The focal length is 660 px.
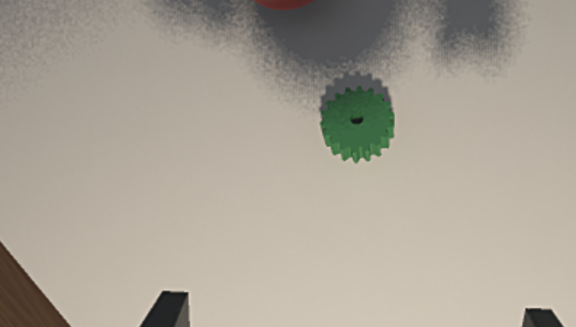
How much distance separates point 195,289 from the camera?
351mm

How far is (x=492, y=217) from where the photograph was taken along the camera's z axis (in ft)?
1.114

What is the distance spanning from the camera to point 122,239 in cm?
37.1

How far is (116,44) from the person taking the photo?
0.429m

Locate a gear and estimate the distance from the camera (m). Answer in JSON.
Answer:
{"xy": [357, 124], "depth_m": 0.376}

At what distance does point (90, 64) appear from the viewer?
42.5 cm

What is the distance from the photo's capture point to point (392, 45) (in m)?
0.394

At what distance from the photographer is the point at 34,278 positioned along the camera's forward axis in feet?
1.214

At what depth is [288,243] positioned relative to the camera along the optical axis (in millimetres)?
353
